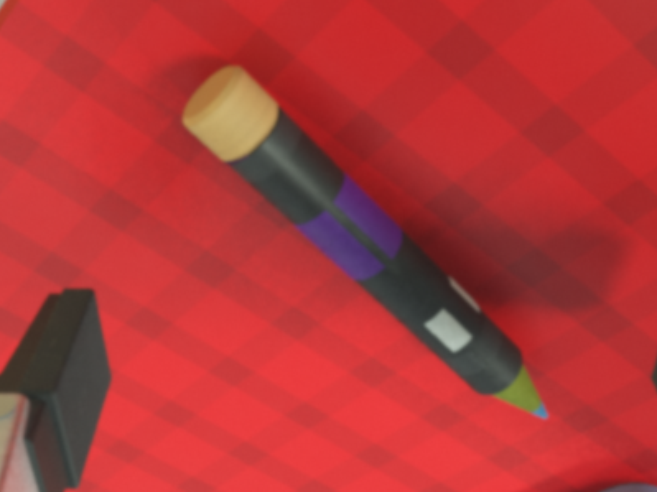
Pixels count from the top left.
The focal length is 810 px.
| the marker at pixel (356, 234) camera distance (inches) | 5.8 |
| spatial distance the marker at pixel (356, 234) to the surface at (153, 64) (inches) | 1.9 |
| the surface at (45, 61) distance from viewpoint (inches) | 5.5 |
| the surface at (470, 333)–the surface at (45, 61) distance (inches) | 3.8 |
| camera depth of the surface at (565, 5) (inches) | 5.1 |
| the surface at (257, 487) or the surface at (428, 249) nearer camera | surface at (428, 249) |
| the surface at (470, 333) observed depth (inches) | 6.5 |
